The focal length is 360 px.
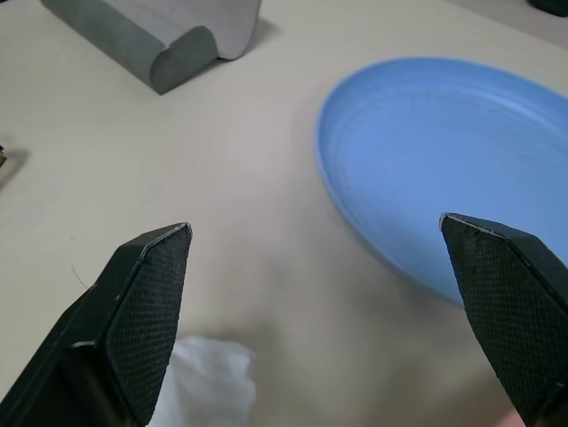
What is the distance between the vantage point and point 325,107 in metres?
0.215

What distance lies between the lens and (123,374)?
61 mm

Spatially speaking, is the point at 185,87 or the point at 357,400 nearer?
the point at 357,400

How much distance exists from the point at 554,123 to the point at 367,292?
197mm

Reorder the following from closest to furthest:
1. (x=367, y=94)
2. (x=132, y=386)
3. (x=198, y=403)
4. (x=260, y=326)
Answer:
(x=132, y=386) < (x=198, y=403) < (x=260, y=326) < (x=367, y=94)

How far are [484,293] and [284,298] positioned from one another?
94mm

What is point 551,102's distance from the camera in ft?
0.810

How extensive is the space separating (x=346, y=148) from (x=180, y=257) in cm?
14.7

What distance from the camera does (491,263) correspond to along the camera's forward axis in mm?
78

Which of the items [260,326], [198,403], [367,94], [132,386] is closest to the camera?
[132,386]

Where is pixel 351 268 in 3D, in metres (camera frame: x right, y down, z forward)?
(0.032, 0.026, 0.171)

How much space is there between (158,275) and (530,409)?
7.8 centimetres

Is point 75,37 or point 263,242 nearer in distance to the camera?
point 263,242

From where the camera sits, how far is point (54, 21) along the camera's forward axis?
0.297m

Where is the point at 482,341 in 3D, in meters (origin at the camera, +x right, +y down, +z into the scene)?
(0.046, 0.030, 0.082)

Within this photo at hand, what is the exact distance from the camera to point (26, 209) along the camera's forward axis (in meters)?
0.180

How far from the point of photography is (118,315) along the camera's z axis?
0.060 m

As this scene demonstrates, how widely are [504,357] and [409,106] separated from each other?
21.1 centimetres

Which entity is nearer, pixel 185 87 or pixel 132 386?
pixel 132 386

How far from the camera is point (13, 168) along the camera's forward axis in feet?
0.639

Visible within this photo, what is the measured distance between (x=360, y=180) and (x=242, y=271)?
8.6 centimetres

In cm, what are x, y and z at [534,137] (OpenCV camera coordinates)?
(17.4, -5.3, 24.6)

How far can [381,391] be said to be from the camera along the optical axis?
135 millimetres
